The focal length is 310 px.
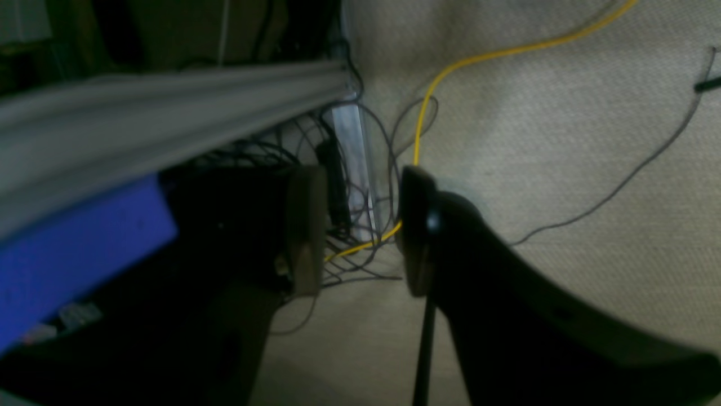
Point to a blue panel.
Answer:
(72,253)

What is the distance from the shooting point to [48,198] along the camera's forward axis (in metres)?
0.154

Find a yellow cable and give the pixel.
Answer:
[450,67]
